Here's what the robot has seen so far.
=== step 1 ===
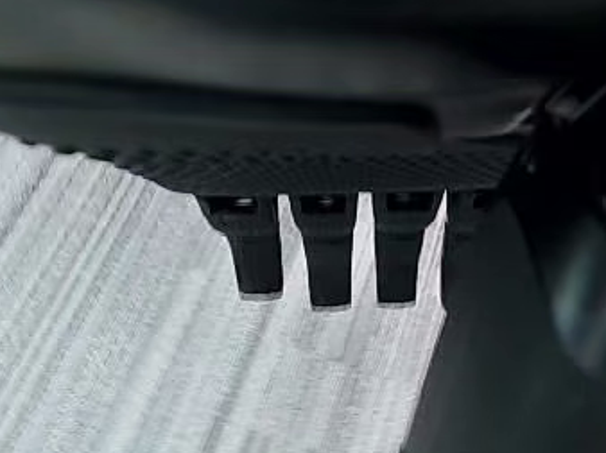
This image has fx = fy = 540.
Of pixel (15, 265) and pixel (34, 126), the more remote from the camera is pixel (15, 265).
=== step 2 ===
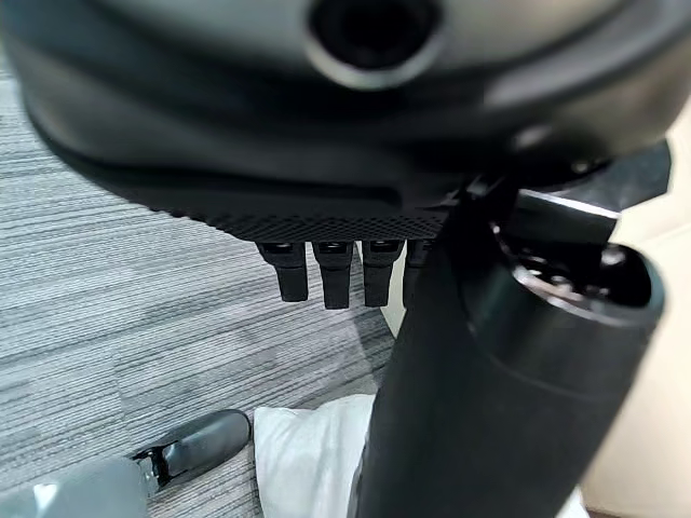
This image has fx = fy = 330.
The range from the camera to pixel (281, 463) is 45.0 cm.
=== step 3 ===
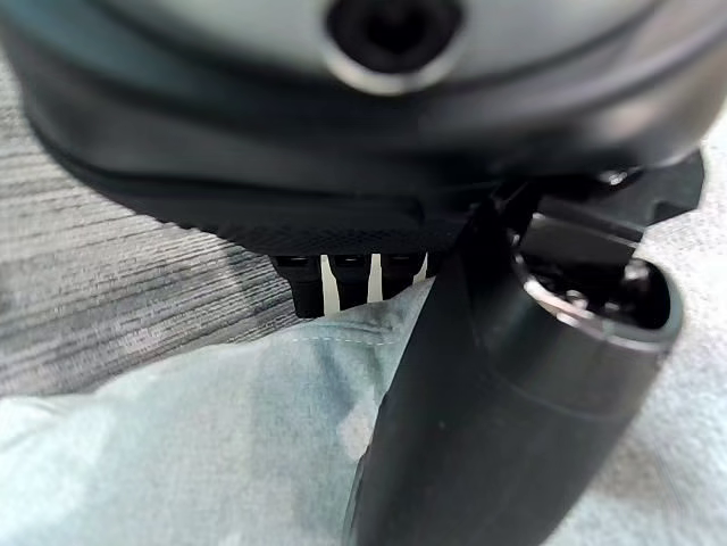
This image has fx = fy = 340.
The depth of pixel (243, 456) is 12.1 cm.
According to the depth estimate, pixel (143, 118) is 5.2 cm from the camera.
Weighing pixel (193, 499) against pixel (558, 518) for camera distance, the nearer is pixel (558, 518).
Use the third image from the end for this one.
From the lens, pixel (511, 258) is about 6.3 cm away.
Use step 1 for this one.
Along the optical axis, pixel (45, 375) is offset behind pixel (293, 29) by 53.6 cm.
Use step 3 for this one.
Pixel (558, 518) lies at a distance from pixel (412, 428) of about 4.1 cm.
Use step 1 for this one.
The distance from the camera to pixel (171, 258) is 62.7 cm.
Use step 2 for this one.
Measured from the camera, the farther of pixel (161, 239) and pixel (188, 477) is pixel (161, 239).
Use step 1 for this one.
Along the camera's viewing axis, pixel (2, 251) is 63.3 cm out.
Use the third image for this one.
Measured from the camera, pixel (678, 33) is 4.3 cm away.
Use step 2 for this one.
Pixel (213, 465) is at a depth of 44.9 cm.
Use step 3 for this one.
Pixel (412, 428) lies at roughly 8.2 cm from the camera.
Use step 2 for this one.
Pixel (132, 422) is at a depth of 45.6 cm.
